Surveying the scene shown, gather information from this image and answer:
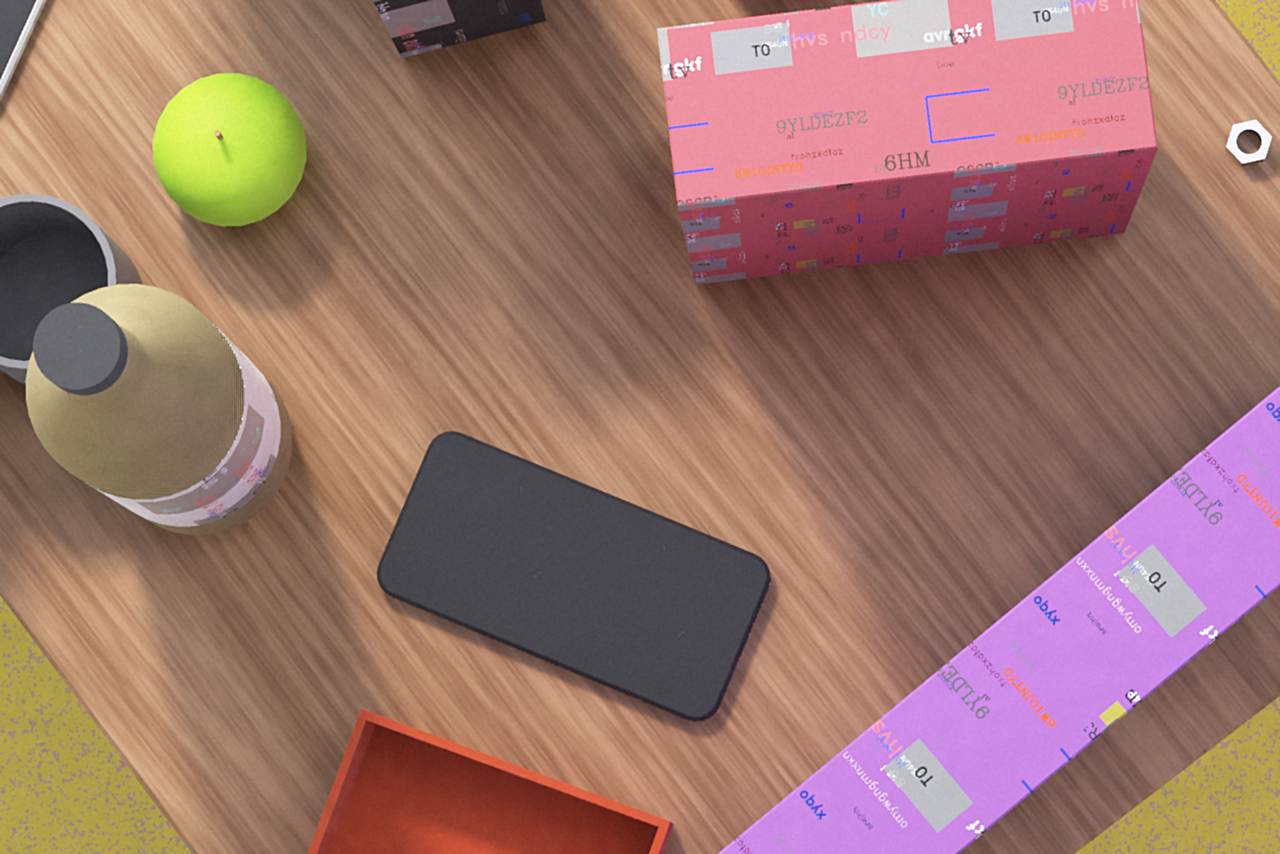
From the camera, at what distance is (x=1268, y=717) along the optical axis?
266.6 cm

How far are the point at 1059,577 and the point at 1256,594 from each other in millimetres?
70

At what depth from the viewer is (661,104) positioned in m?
1.87

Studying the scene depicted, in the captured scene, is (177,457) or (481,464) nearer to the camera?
(177,457)

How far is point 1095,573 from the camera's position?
1.64 meters

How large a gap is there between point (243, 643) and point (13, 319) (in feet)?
0.53

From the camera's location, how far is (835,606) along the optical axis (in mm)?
1845

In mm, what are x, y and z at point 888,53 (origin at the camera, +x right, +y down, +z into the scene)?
(90, -136, 1666)

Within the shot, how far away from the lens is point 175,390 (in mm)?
1643

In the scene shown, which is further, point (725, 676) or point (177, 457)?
point (725, 676)

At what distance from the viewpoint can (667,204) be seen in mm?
1866

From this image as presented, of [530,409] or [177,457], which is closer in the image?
[177,457]

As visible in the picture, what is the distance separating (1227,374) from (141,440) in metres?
0.46

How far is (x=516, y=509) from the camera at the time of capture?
6.058 ft

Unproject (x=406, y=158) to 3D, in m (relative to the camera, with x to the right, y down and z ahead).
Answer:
(-0.095, -0.110, 1.873)

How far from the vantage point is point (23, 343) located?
186.7 cm

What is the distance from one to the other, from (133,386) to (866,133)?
0.28 m

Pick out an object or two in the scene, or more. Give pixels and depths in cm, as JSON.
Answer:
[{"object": "box", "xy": [904, 131], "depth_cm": 166.2}, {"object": "bottle", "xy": [157, 409], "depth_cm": 163.8}]
